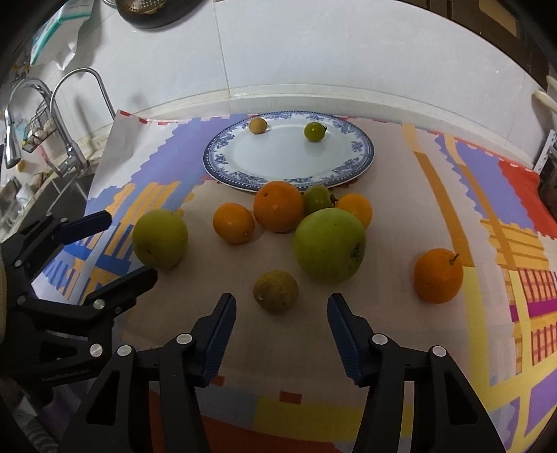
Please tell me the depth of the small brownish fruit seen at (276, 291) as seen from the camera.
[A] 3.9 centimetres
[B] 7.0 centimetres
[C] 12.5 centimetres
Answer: [C]
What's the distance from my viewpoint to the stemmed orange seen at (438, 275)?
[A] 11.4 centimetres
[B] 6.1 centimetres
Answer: [A]
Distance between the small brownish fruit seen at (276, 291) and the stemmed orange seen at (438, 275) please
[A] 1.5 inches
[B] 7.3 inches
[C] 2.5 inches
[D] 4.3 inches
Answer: [D]
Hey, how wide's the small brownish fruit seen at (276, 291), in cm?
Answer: 2.8 centimetres.
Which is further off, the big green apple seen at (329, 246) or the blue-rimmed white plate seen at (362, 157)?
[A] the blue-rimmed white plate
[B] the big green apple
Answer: [A]
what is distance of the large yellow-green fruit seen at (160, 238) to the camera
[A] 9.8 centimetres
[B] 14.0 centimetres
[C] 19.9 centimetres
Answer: [B]
